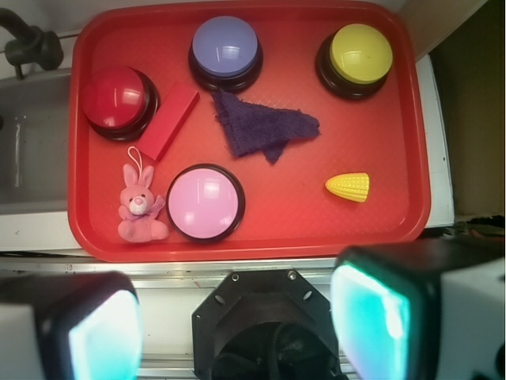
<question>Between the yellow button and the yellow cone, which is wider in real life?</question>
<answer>yellow button</answer>
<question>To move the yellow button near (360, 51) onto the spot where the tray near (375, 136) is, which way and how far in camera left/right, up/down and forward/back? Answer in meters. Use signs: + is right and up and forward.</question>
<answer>[+0.031, -0.084, +0.035]</answer>
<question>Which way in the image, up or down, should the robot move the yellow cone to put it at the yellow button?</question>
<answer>up</answer>
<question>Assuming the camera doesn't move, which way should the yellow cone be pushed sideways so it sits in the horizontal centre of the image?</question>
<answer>left</answer>
